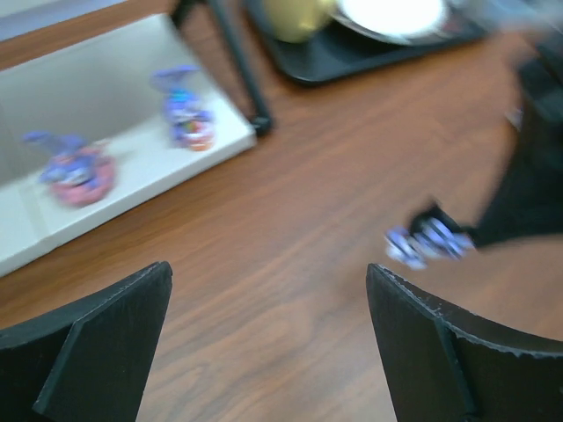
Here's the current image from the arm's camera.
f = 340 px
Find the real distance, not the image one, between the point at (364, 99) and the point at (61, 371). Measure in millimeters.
432 mm
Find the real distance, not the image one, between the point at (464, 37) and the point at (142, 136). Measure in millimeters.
441 mm
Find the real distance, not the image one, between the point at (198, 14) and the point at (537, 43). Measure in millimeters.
471 mm
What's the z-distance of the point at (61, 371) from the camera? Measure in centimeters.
7.3 cm
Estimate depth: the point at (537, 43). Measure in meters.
0.164 m
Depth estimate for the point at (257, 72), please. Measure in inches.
17.8 in
